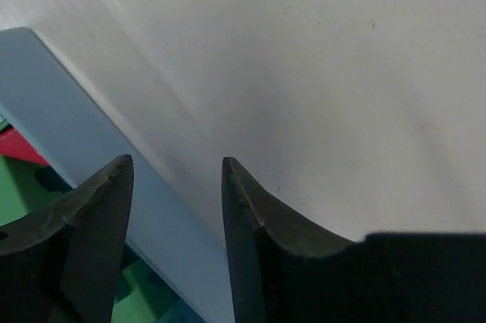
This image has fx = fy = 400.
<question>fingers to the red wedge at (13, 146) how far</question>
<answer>about 2.9 in</answer>
